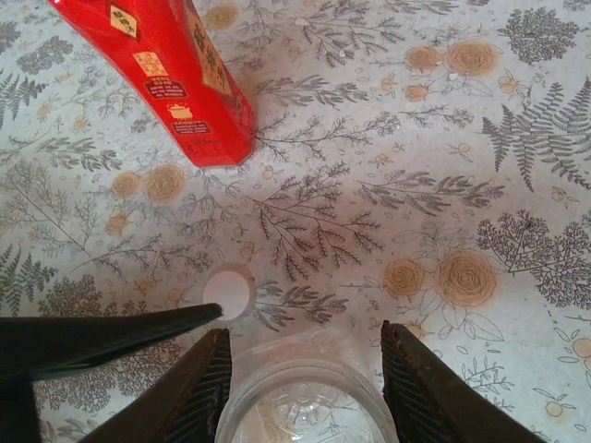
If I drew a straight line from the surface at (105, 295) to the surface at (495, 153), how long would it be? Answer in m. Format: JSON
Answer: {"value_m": 0.331}
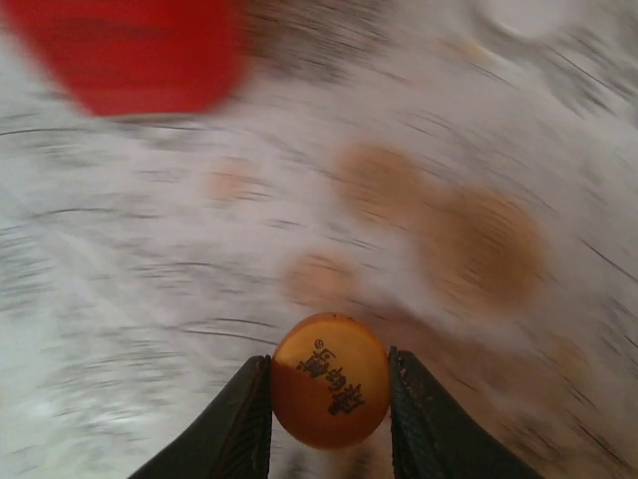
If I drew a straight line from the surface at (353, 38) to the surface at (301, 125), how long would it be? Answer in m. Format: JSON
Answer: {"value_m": 0.042}
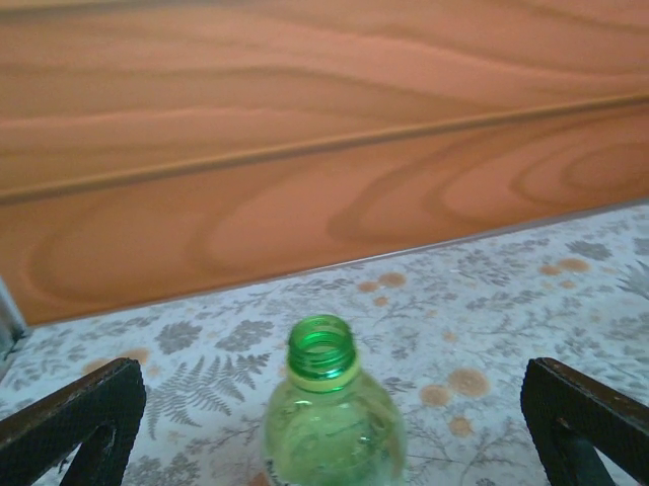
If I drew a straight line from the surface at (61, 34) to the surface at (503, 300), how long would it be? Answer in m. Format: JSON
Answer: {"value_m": 0.622}
